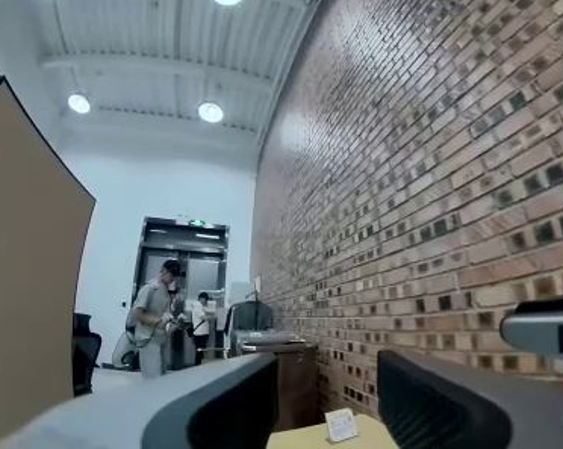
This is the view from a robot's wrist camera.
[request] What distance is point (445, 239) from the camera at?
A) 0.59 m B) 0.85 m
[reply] A
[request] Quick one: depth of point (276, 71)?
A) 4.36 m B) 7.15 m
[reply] A
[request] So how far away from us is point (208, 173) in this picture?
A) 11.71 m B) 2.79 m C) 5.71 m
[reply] C
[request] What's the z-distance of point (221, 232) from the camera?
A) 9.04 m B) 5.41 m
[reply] B
